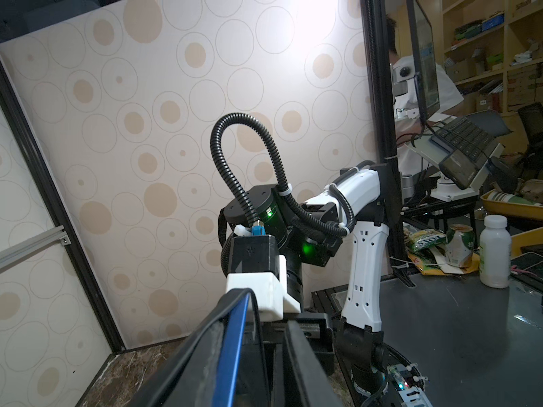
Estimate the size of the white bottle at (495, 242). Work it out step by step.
Actual span ≈ 18.9 cm
Opposite edges: (495, 287), (496, 215)
Span in pixels = √((496 − 495)² + (287 − 215)²) = 72 px
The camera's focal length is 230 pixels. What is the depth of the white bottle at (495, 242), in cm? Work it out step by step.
Depth = focal length × actual span ÷ span in pixels = 230 × 18.9 ÷ 72 = 60.4 cm
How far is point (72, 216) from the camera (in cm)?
73.9
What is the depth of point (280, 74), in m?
0.639
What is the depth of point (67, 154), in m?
0.698
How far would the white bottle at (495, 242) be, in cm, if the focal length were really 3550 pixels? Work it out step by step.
Depth = focal length × actual span ÷ span in pixels = 3550 × 18.9 ÷ 72 = 931.9 cm
